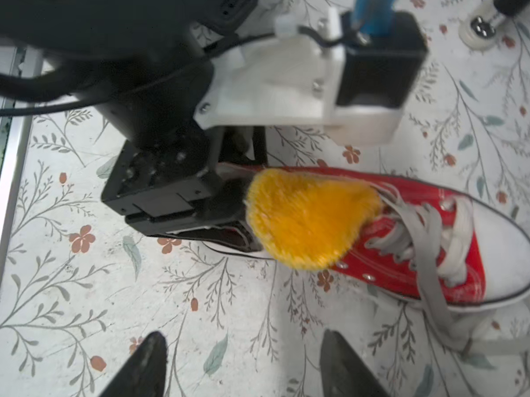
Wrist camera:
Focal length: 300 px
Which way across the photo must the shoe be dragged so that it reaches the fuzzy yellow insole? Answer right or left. Left.
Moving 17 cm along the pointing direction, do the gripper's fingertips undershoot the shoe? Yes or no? No.
